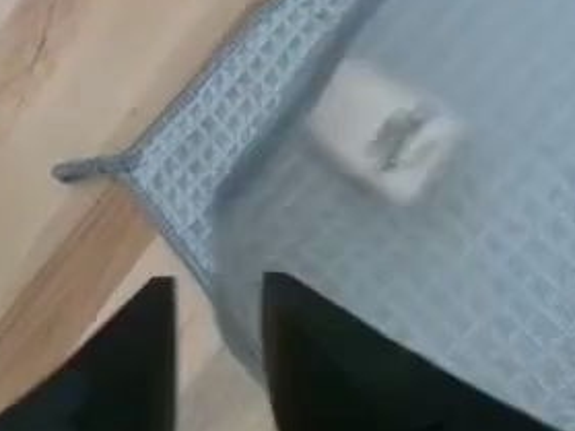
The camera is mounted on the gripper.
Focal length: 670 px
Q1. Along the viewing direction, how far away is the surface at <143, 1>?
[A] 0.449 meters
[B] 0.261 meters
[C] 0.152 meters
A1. B

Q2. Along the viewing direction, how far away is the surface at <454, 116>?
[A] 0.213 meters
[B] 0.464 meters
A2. A

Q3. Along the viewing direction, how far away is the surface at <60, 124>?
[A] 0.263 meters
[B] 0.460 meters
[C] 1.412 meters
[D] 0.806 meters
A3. A

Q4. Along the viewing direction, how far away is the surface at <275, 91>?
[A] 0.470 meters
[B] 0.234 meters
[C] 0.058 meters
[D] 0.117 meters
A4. B

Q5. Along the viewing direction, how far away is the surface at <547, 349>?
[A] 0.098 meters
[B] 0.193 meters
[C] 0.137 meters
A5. B

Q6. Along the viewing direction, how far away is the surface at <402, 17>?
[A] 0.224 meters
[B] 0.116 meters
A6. A

